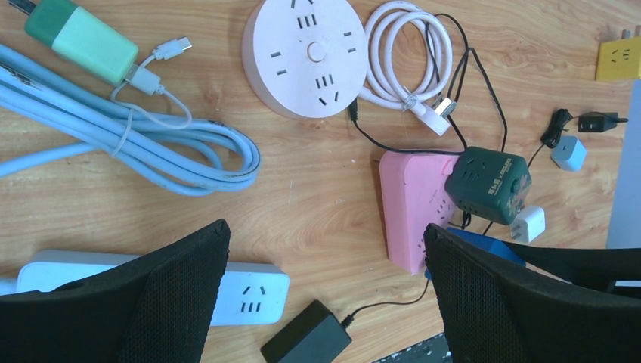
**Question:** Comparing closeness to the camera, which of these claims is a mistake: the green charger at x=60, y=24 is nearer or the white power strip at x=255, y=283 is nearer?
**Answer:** The white power strip is nearer.

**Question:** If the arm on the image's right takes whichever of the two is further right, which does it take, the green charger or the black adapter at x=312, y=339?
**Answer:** The black adapter.

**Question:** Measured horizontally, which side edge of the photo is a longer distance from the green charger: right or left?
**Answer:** Right.

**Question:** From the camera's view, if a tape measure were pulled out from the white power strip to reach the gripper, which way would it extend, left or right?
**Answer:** Right.

